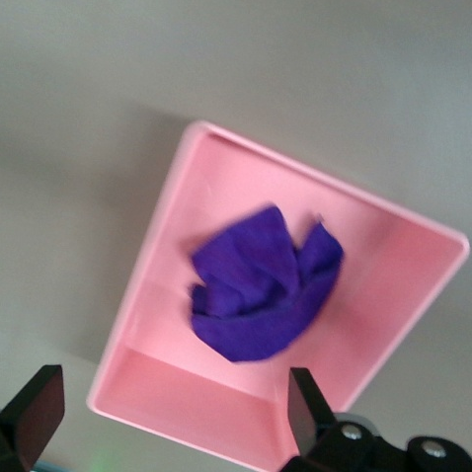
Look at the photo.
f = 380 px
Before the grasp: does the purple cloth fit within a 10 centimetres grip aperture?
nope

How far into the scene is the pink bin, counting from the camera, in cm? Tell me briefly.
Approximately 47 centimetres.

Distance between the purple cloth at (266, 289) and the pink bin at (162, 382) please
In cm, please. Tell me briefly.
Best guess: 18 centimetres.

